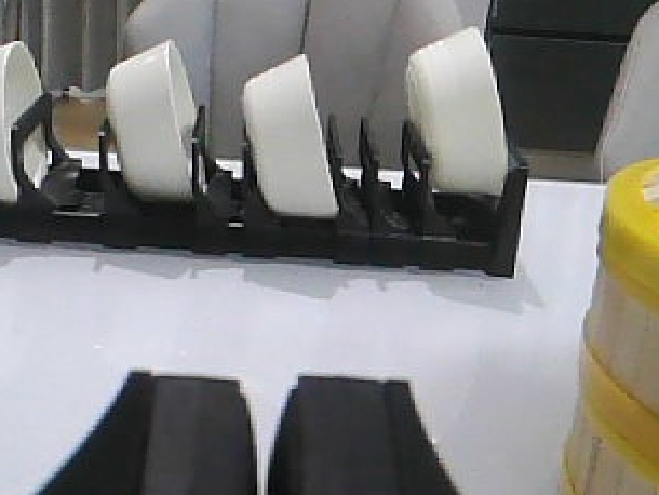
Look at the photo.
<question>Estimate the real-world distance between point (130, 122) and point (145, 491).</question>
<answer>around 621 mm</answer>
<question>How do point (130, 122) and point (281, 39) compare, which is closer to the camera?</question>
<answer>point (130, 122)</answer>
<question>So how far away from us is point (145, 491) in this picture?</question>
<answer>around 92 mm</answer>
<question>How much farther away does point (70, 320) sit than point (571, 439)?</question>
<answer>around 128 mm</answer>
<question>Give me the depth of point (217, 349).</question>
<answer>around 588 mm</answer>
<question>Give me the direct distance from point (70, 320) to point (571, 439).</question>
<answer>around 288 mm</answer>
<question>Has point (506, 364) got more than 980 mm of space between it and the camera? Return a boolean.</question>
<answer>false</answer>
